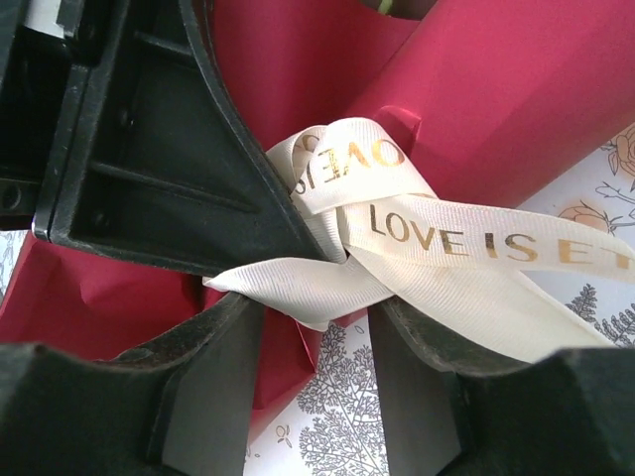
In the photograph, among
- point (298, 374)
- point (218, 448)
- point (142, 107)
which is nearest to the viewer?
point (218, 448)

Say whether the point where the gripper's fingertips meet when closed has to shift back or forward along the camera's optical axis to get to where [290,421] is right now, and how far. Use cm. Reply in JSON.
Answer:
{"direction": "forward", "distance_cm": 5.9}

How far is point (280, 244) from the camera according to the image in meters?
0.115

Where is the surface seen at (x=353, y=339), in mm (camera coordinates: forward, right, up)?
(199, 17, -53)

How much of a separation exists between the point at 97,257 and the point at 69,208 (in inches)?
3.28

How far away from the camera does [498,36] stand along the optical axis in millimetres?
101

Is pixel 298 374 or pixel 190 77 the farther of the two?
pixel 298 374

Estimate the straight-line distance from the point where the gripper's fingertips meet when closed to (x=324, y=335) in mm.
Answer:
67

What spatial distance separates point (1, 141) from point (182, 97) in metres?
0.043

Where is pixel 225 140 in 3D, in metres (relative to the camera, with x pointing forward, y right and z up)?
(0.109, -0.026, 0.027)

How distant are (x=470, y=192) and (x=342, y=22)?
0.091 meters

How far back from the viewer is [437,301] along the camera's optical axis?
0.109m

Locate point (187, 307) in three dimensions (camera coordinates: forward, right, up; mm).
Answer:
(191, -65, -35)

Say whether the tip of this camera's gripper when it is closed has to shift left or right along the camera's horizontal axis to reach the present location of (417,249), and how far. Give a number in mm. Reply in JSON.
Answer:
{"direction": "right", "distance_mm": 29}

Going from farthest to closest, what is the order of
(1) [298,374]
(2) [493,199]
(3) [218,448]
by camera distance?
(1) [298,374] → (2) [493,199] → (3) [218,448]

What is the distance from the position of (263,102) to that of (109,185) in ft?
0.243

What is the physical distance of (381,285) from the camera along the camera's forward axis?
0.117m

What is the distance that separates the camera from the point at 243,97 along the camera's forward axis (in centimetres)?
15.5

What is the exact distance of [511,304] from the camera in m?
0.107

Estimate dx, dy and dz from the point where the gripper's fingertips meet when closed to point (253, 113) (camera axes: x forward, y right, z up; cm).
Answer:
(0.8, -2.5, 6.9)

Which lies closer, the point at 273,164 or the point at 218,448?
the point at 218,448

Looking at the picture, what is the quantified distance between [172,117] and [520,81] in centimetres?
9.4

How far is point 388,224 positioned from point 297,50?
0.088 metres

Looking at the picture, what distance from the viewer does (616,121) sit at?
0.369 ft

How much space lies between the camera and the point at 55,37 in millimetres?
88

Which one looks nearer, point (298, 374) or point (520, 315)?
point (520, 315)

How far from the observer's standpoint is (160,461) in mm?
62
